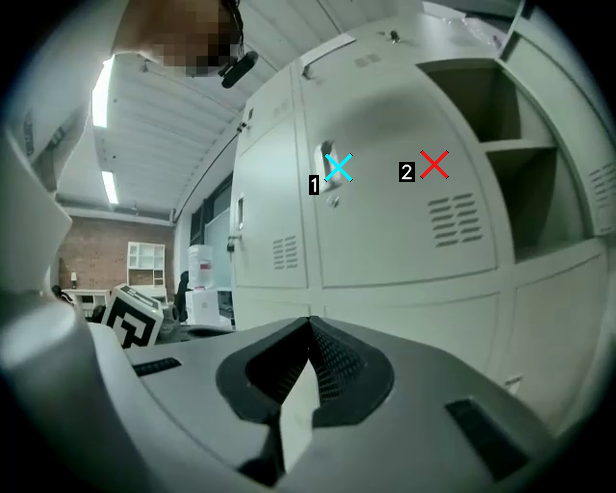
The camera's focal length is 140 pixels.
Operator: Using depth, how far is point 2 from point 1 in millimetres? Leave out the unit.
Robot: 154
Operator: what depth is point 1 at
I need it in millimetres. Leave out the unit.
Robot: 238
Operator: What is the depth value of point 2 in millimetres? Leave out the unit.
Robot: 152
